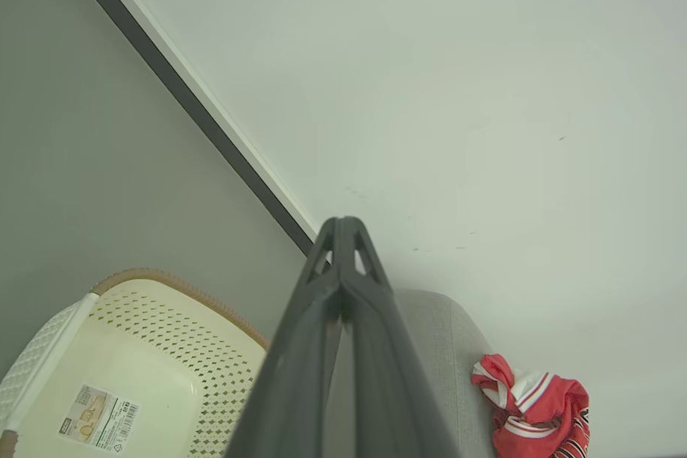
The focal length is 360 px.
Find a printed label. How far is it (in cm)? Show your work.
Position in the image: (102, 414)
Edge pixels: (69, 408), (129, 430)
Apparent span = sqrt((129 - 69)**2 + (430 - 408)**2) = 64 px
True span ~ 7.9 cm
Depth = focal length * true span / apparent span = 360 * 7.9 / 64 = 44.4 cm
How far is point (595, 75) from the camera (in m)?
0.538
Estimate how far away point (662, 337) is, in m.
0.858
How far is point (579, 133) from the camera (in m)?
0.596
